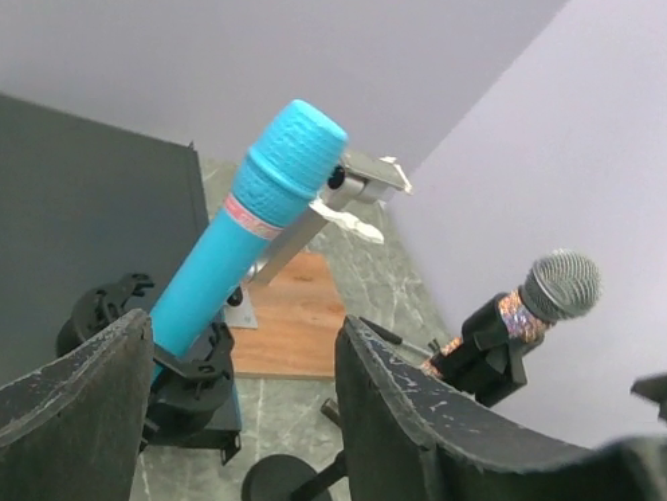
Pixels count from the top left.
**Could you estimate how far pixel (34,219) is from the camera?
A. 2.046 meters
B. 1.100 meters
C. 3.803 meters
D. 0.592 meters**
D.

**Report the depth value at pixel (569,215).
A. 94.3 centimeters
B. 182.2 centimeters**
A.

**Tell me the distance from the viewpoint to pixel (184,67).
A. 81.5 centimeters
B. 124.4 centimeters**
A.

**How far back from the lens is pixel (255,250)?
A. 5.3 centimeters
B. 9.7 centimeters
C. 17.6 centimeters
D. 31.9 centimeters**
D.

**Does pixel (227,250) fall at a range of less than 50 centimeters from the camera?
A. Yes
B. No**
A.

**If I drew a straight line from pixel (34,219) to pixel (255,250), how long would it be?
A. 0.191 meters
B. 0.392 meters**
B.

